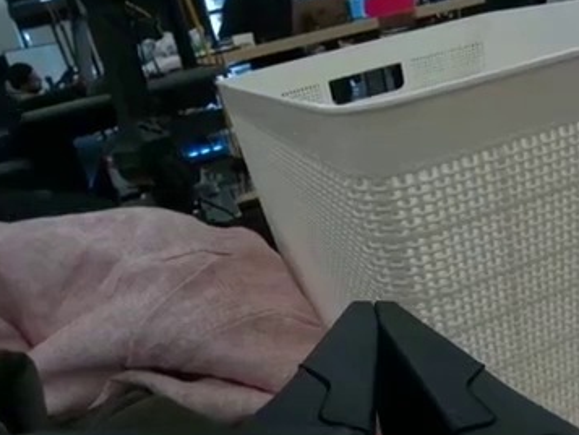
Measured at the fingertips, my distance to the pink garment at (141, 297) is 28.0 cm.
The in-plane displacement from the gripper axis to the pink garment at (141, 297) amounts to 13.4 cm left and 10.9 cm down.
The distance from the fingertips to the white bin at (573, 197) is 12.5 cm.
